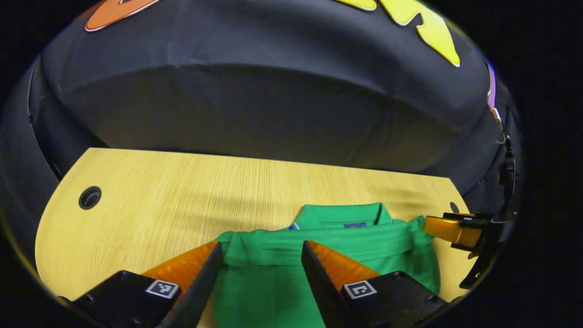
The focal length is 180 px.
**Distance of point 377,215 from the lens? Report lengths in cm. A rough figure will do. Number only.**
25

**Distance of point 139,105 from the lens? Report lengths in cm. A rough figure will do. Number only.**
18

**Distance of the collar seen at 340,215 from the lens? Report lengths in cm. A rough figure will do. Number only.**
24

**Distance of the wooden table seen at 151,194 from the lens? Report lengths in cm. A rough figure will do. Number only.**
19

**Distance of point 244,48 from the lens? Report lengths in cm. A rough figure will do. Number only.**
16

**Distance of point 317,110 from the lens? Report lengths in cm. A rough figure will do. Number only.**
24

